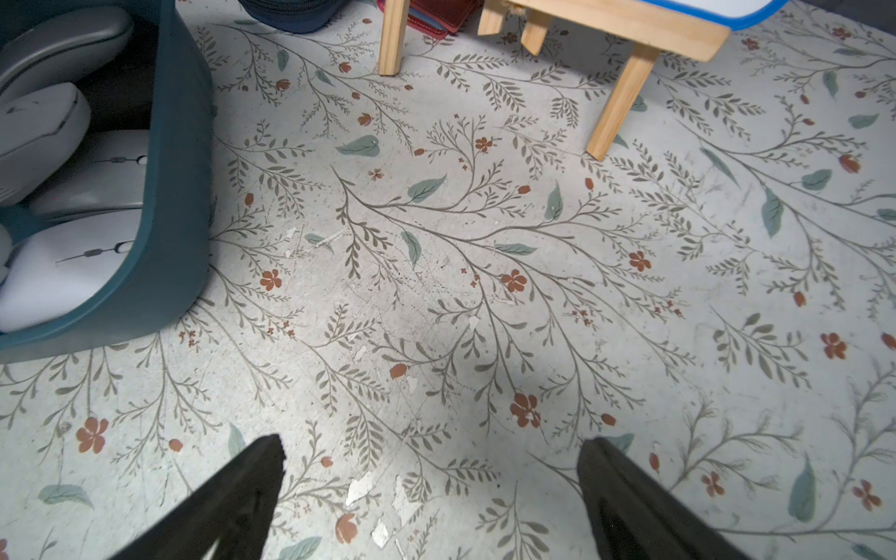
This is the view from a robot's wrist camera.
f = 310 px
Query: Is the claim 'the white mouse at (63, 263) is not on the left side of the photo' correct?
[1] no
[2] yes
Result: 1
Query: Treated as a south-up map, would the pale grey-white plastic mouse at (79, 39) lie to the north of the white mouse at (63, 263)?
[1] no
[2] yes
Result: 1
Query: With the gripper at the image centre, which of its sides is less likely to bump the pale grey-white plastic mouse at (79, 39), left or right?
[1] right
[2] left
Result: 1
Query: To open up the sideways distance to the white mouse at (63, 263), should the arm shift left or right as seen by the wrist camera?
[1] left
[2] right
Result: 2
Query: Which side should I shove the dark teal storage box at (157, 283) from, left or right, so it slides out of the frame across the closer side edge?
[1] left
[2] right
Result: 2
